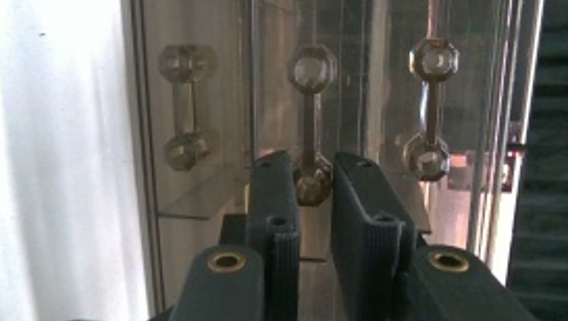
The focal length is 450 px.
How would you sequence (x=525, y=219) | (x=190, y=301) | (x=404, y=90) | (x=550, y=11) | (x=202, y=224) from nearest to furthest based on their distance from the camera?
(x=190, y=301)
(x=404, y=90)
(x=202, y=224)
(x=550, y=11)
(x=525, y=219)

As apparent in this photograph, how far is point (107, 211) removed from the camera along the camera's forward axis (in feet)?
0.41

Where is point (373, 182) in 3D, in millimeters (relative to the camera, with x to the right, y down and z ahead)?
(17, 4, 89)

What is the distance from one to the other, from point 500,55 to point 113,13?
98 millimetres

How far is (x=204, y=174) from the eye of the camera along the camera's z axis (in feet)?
0.40

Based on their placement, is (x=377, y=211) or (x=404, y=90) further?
(x=404, y=90)

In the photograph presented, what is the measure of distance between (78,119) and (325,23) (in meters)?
0.07

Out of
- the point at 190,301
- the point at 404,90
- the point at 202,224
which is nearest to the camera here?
the point at 190,301

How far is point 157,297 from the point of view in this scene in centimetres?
14.5

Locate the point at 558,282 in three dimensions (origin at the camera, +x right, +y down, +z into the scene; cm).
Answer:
(114.8, 51.0, 190.8)

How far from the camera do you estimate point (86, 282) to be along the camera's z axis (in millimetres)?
117

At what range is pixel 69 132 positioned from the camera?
0.355 ft

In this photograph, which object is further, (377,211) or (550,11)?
(550,11)

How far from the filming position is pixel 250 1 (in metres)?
0.10

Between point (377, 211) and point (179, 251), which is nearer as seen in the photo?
point (377, 211)

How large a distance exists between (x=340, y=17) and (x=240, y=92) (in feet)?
0.10

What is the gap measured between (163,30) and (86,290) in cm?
7.2

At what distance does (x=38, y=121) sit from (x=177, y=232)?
2.10 inches

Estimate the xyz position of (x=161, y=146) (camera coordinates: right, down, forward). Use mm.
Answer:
(-36, -4, 132)

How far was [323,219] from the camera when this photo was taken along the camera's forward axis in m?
0.12

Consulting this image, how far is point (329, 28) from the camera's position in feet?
0.32

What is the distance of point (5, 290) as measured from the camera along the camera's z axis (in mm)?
91

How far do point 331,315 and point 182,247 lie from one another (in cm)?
4.8
